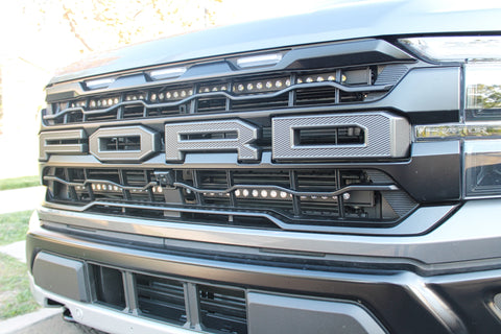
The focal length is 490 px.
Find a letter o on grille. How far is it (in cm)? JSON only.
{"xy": [123, 143], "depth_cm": 128.1}
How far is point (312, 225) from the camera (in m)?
1.003
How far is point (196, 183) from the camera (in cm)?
114.7
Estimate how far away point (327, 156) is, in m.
0.965
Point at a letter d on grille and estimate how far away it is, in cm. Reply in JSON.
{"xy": [340, 136], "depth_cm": 99.4}
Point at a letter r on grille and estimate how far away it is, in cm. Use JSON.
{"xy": [211, 139], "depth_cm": 110.5}
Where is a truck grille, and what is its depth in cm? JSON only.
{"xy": [240, 109], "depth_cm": 109.6}
